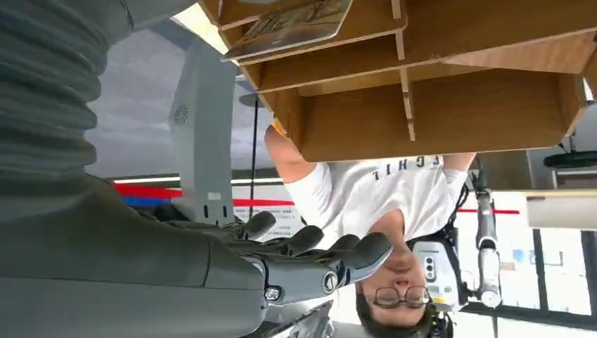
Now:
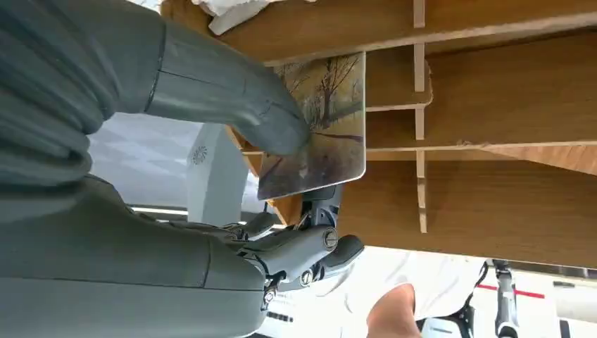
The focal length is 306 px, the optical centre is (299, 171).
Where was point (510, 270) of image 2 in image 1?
[488, 191]
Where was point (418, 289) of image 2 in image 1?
[407, 213]
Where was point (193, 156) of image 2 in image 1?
[175, 117]
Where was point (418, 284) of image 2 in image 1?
[406, 207]
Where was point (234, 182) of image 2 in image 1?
[220, 137]
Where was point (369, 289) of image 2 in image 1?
[363, 217]
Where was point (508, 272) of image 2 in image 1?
[487, 192]
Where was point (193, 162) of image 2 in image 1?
[176, 123]
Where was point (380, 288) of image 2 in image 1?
[372, 215]
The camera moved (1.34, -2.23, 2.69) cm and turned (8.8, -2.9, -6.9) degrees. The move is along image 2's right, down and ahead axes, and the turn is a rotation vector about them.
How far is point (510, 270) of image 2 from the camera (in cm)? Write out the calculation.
Match in image 1: (488, 191)
Lens distortion: small
Without the rotation = (488, 191) rotated by (-8.8, 2.9, 6.9) degrees = (509, 266)
Disparity in y = 266 - 270 = -4 px, too small to triangulate
Depth ≈ 160.3 cm
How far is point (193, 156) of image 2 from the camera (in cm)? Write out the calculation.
Match in image 1: (175, 117)
Lens distortion: small
Without the rotation = (175, 117) rotated by (-8.8, 2.9, 6.9) degrees = (199, 152)
Disparity in x = 199 - 193 = 6 px, too small to triangulate
Depth ≈ 137.6 cm
